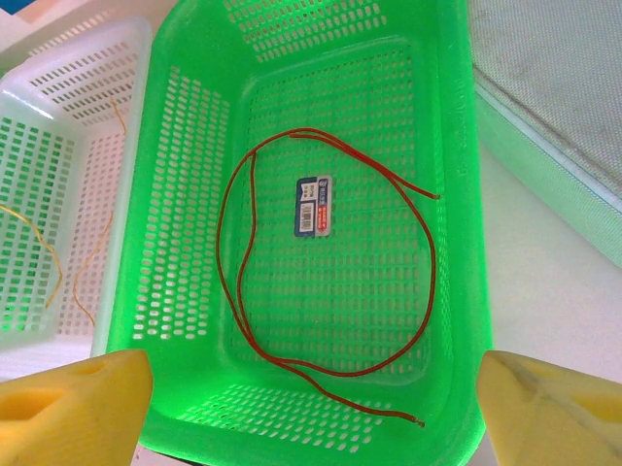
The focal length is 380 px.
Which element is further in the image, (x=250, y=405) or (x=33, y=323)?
(x=33, y=323)

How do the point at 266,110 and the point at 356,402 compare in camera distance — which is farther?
the point at 266,110

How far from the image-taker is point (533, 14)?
8.34 inches

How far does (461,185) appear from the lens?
0.196 metres

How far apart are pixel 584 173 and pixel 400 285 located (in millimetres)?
142

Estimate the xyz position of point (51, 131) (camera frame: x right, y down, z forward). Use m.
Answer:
(-0.331, -0.131, 0.487)

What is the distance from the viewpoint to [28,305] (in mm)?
445

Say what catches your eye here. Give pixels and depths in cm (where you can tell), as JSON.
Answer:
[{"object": "green basket", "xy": [174, 147], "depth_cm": 34.0}, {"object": "red cable", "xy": [241, 266]}]

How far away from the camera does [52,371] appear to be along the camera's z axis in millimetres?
78

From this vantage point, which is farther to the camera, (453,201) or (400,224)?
(400,224)

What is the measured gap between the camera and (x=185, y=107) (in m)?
0.354

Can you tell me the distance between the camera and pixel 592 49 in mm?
196

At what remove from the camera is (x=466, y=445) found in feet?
0.557

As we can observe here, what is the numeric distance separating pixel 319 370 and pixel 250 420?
7.1 centimetres

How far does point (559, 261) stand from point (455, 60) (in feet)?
0.492

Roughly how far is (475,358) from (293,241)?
7.71 inches

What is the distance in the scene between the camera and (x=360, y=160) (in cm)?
32.3

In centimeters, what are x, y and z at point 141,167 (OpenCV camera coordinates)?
(-13.7, -5.4, 31.1)
